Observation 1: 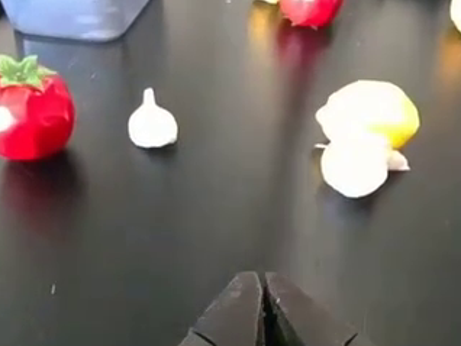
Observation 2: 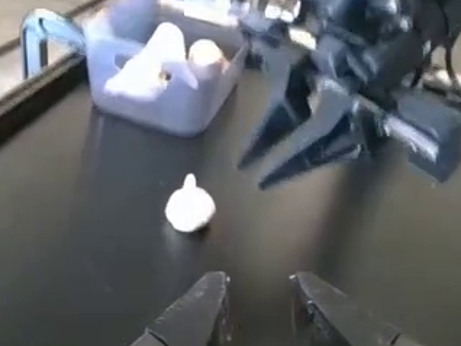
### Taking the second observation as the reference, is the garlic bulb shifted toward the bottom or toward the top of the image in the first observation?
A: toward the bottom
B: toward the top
B

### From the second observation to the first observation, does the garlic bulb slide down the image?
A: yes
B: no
B

